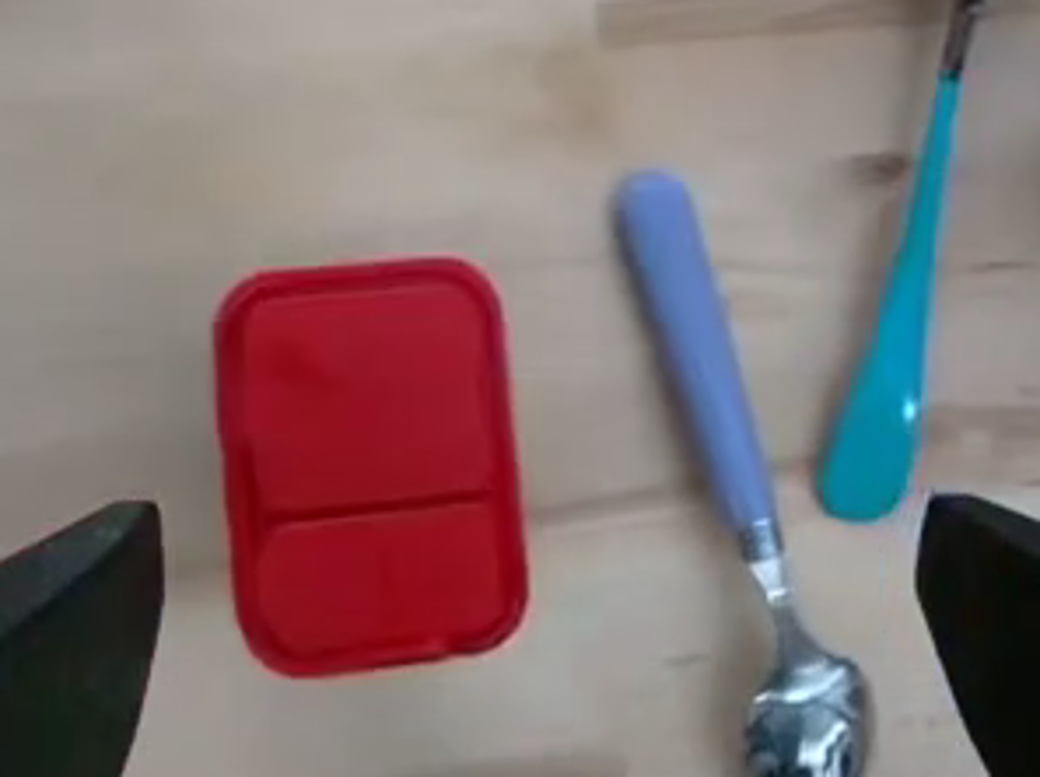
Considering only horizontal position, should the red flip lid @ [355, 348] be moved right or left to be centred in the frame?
right
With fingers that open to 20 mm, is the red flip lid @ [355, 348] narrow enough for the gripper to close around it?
no
